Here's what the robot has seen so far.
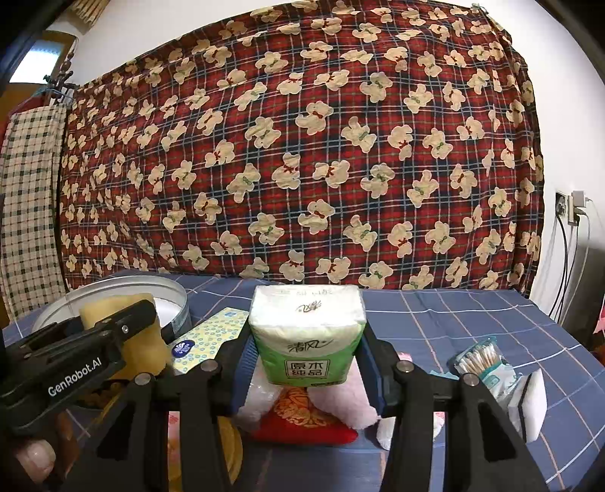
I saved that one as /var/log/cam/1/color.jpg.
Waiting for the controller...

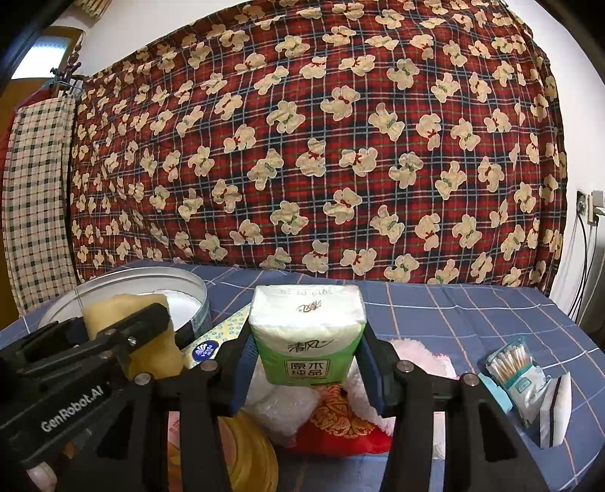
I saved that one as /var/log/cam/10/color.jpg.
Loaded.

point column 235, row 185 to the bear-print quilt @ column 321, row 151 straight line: 191 mm
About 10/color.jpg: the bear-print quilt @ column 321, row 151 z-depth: 408 mm
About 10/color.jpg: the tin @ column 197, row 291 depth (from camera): 321 mm
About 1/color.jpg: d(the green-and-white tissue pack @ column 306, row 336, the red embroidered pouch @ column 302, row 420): 108 mm
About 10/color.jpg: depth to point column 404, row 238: 448 mm
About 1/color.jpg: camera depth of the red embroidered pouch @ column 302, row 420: 147 mm
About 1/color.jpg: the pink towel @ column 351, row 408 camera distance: 147 mm
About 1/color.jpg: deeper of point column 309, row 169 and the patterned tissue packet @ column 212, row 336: Point column 309, row 169
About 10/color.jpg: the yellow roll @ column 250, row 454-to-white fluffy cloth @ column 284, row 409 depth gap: 35 mm
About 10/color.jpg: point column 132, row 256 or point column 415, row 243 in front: Point column 415, row 243
